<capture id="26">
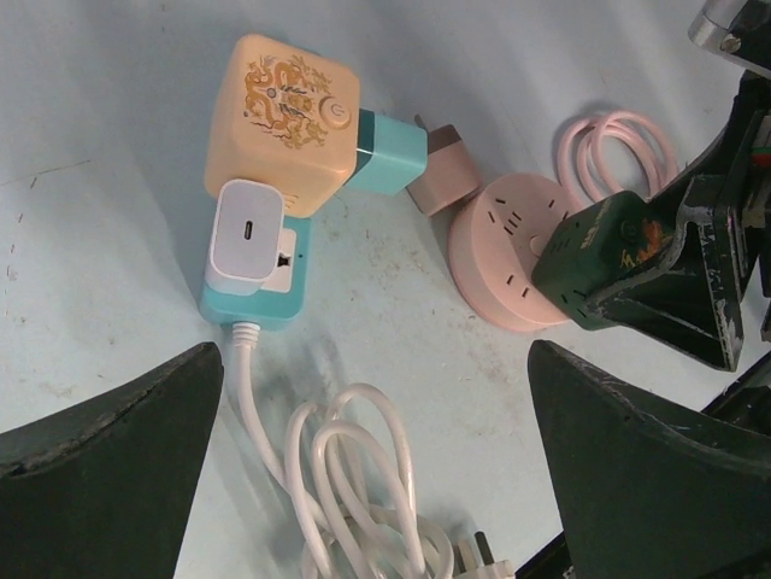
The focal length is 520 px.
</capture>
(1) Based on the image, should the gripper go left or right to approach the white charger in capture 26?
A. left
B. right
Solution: A
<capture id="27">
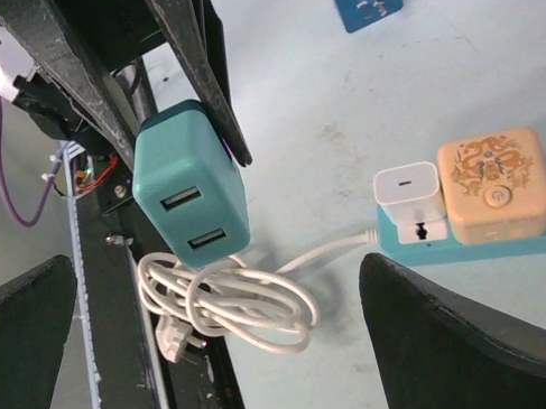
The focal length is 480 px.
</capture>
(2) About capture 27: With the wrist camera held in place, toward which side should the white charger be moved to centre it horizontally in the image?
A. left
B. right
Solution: A
